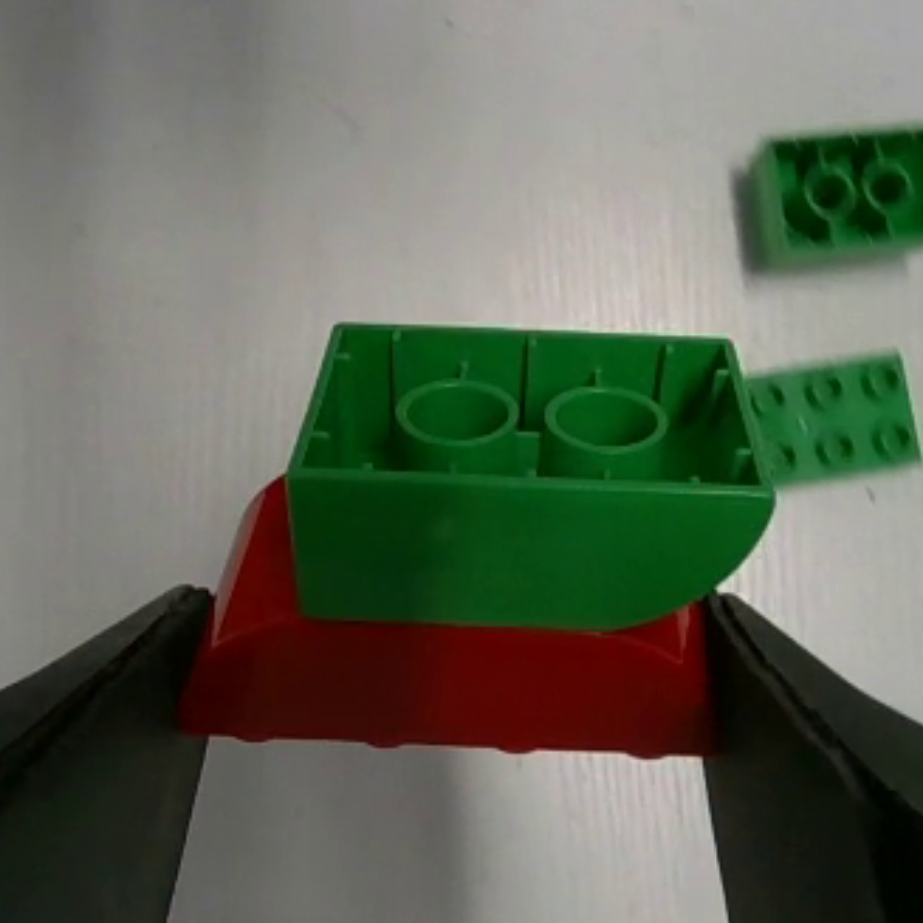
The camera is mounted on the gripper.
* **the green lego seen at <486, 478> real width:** 4.7 cm
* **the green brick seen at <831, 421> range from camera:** 29.8 cm
